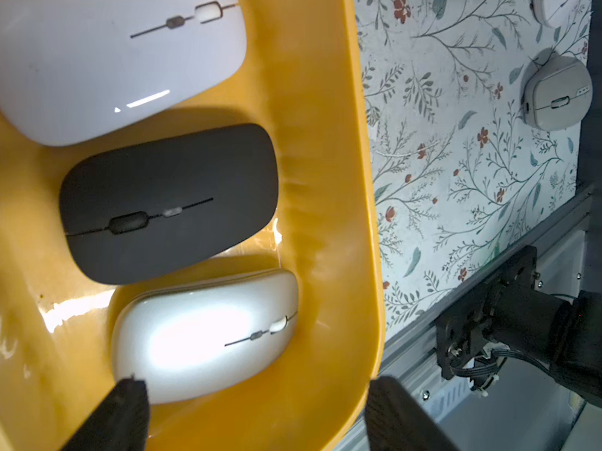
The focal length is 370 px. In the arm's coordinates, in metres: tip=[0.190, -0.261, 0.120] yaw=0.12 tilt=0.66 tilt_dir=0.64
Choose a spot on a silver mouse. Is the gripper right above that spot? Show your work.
Silver mouse: pixel (204, 337)
Where the gripper would land: (147, 285)
Gap right in the picture ≈ 0.026 m
Gap up in the picture ≈ -0.030 m
Picture right, in the arm's axes = (cos(yaw), sin(yaw)) = (cos(0.12), sin(0.12)) = (0.993, 0.120)
Picture up, in the arm's axes = (-sin(yaw), cos(yaw)) = (-0.120, 0.993)
Move = gap right · picture right + gap up · picture up = 0.026 · (0.993, 0.120) + (-0.030) · (-0.120, 0.993) = (0.029, -0.027) m
Goal = tip + move = (0.190, -0.261) + (0.029, -0.027) = (0.219, -0.288) m
Distance to move = √(0.029² + (-0.027)²) = 0.040 m
Lined up (within 0.02 m)? 0.040 ≥ 0.02, so no
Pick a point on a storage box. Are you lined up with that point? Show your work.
Storage box: pixel (349, 116)
Where the gripper would land: (147, 285)
Gap right in the picture ≈ 0.081 m
Gap up in the picture ≈ 0.069 m
Picture right, in the arm's axes = (cos(yaw), sin(yaw)) = (cos(0.12), sin(0.12)) = (0.993, 0.120)
Picture up, in the arm's axes = (-sin(yaw), cos(yaw)) = (-0.120, 0.993)
Move = gap right · picture right + gap up · picture up = 0.081 · (0.993, 0.120) + 0.069 · (-0.120, 0.993) = (0.072, 0.078) m
Goal = tip + move = (0.190, -0.261) + (0.072, 0.078) = (0.262, -0.183) m
Distance to move = √(0.072² + 0.078²) = 0.106 m
Lined up (within 0.02 m)? 0.106 ≥ 0.02, so no
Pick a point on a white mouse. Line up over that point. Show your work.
White mouse: pixel (105, 38)
Where the gripper would land: (147, 285)
Gap right in the picture ≈ -0.014 m
Gap up in the picture ≈ 0.095 m
Picture right, in the arm's axes = (cos(yaw), sin(yaw)) = (cos(0.12), sin(0.12)) = (0.993, 0.120)
Picture up, in the arm's axes = (-sin(yaw), cos(yaw)) = (-0.120, 0.993)
Move = gap right · picture right + gap up · picture up = -0.014 · (0.993, 0.120) + 0.095 · (-0.120, 0.993) = (-0.025, 0.093) m
Goal = tip + move = (0.190, -0.261) + (-0.025, 0.093) = (0.165, -0.168) m
Distance to move = √((-0.025)² + 0.093²) = 0.096 m
Lined up already (within 0.02 m)? 0.096 ≥ 0.02, so no
